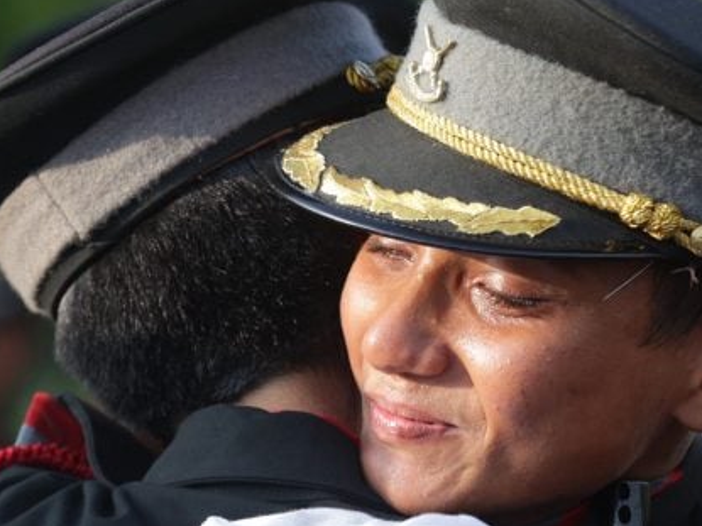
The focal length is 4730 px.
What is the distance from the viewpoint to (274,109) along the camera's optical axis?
15.3 ft

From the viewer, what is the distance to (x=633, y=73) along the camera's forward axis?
13.4 feet

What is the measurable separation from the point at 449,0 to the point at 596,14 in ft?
1.26

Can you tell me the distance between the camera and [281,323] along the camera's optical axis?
4.50 m

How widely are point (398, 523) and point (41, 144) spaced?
864mm

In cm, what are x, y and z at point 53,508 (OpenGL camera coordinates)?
(-27, -23, -436)

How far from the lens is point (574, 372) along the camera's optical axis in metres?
4.18

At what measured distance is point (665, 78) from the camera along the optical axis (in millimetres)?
4030

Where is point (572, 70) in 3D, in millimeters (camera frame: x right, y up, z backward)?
(196, 170, -4185)

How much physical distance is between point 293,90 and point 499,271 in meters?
0.61

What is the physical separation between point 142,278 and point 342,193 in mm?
420

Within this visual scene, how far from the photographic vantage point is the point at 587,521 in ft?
14.7

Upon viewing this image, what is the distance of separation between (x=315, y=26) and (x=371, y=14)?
2.20ft

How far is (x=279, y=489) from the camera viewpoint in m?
4.18

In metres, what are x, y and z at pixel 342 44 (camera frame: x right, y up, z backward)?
(-0.01, 0.22, -4.86)

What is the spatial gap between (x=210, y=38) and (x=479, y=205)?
26.2 inches

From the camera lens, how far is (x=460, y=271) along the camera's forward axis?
167 inches

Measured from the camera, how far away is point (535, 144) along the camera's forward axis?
4.18 m
